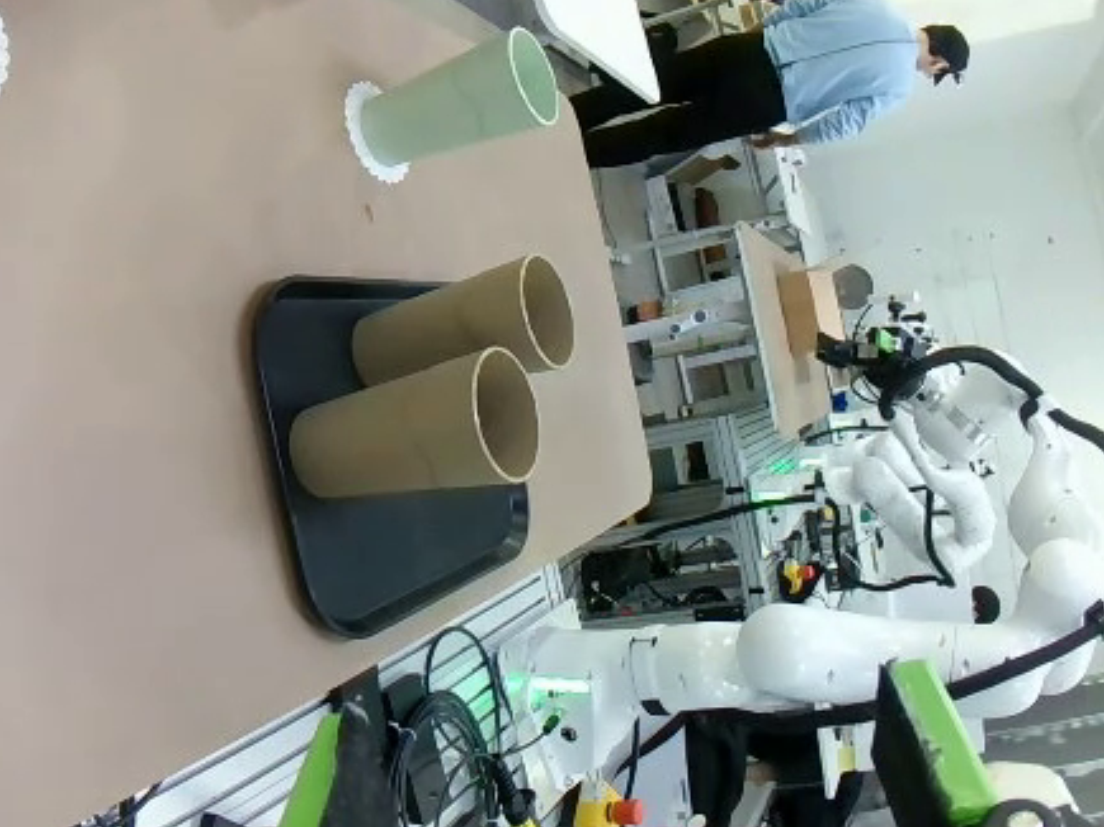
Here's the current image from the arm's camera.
Length of the tan cup at column 450, row 424?
Answer: 173 mm.
What's the minimum gripper opening that fits around the tan cup at column 450, row 424?
Answer: 73 mm.
Let me know the length of the mint cup at column 496, row 92.
Answer: 172 mm.
